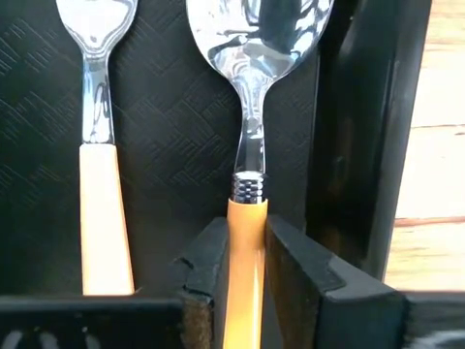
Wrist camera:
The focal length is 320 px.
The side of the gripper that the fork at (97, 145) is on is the left.
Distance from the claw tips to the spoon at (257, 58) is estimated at 0.056 m.
